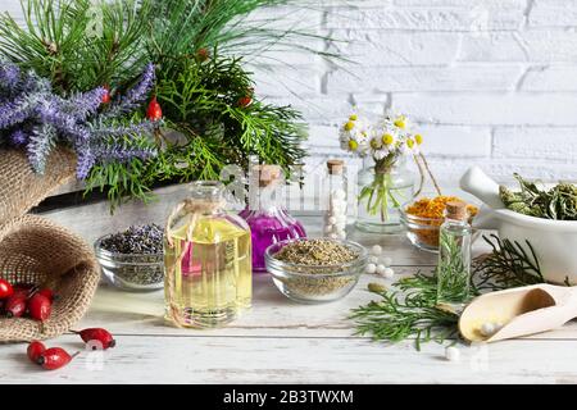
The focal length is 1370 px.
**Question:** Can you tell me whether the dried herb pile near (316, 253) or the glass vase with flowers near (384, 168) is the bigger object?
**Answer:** the glass vase with flowers

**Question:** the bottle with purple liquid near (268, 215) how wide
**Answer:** 4.2 cm

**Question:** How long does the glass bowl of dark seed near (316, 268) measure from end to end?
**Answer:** 6.5 cm

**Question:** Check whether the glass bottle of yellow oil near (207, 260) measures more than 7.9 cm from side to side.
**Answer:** no

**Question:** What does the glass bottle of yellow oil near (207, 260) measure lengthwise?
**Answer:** 9.3 cm

